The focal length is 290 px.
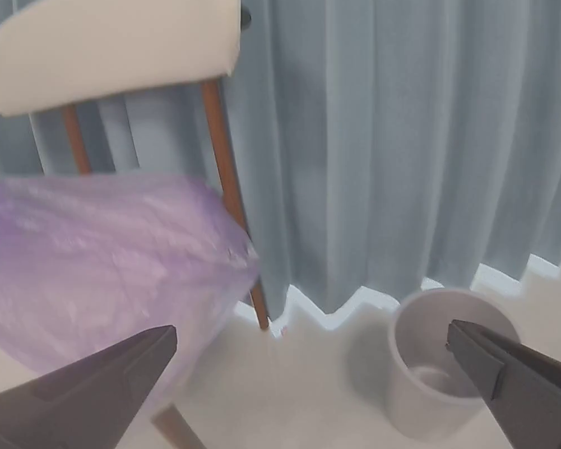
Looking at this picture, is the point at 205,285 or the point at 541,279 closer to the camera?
the point at 205,285

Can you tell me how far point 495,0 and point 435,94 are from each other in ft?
0.785

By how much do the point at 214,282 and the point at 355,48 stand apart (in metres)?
0.433

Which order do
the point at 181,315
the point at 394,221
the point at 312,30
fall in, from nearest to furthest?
the point at 181,315 < the point at 312,30 < the point at 394,221

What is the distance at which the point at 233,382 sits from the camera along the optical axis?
0.630 m

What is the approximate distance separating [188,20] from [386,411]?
29.50 inches

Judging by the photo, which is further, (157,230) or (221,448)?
(221,448)

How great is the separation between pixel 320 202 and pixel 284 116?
17.6cm

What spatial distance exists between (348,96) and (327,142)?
0.093m

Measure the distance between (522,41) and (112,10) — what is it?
71.0 cm

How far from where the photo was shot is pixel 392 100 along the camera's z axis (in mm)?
486

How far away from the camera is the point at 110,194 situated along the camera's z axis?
1.087 ft

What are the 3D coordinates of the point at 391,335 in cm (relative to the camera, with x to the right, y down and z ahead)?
(17.0, 17.7, 42.6)

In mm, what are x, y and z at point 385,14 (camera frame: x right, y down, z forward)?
(184, -374, 416)

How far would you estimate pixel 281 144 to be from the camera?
0.545 metres

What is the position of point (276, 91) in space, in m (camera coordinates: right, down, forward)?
(-0.011, -0.247, 0.507)

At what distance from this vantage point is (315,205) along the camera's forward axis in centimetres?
55.5

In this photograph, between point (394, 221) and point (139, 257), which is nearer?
point (139, 257)

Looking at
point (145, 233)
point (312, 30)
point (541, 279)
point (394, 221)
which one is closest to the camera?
point (145, 233)

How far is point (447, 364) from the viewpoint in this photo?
507mm

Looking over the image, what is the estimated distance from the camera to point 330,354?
67.5cm

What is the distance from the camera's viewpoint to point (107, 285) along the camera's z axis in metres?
0.222

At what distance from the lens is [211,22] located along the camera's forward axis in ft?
0.990
